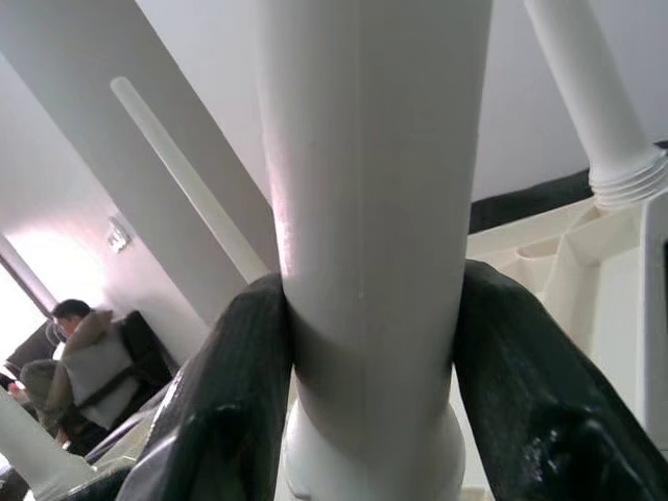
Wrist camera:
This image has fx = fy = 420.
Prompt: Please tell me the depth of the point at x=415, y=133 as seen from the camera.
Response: Approx. 6.1 cm

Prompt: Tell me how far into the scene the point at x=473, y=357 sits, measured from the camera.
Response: Approx. 7.3 cm

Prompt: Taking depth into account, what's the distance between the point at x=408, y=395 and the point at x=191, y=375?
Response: Approx. 4.0 cm

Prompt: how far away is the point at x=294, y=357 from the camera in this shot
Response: Approx. 8.5 cm

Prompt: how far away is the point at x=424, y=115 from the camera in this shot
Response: Approx. 6.1 cm

